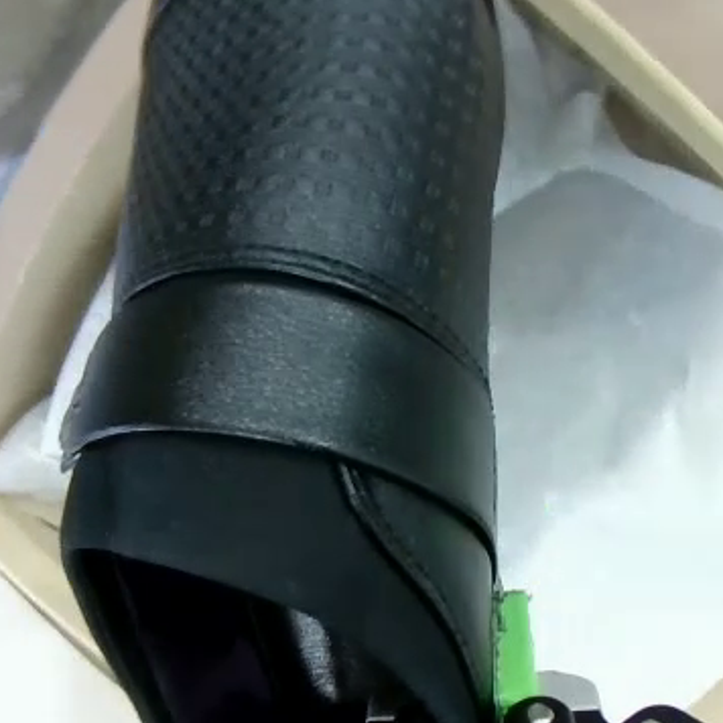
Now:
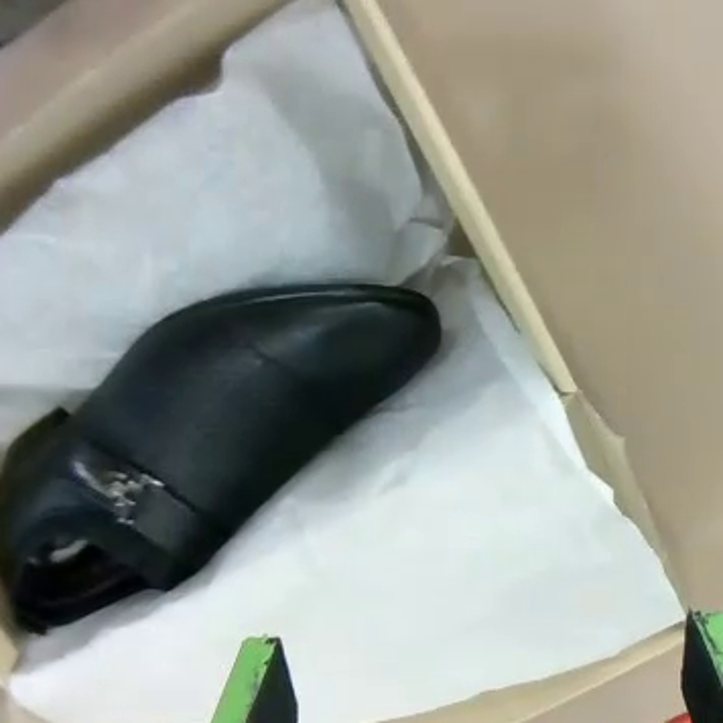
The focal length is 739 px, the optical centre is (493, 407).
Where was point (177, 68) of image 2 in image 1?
hidden
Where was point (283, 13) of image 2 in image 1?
out of view
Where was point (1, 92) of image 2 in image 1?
[62, 151]
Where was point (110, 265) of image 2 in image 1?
hidden
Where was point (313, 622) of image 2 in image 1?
[592, 607]
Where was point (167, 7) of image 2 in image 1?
hidden
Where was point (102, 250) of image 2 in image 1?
hidden
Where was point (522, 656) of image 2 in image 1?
out of view
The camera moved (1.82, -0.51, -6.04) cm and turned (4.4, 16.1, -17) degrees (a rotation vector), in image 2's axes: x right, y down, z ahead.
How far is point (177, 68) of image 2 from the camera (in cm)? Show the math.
In image 1: hidden, so can't triangulate
Depth by eye: about 28.1 cm
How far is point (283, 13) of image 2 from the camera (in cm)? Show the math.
In image 1: out of view, so can't triangulate
Depth by eye: about 28.1 cm
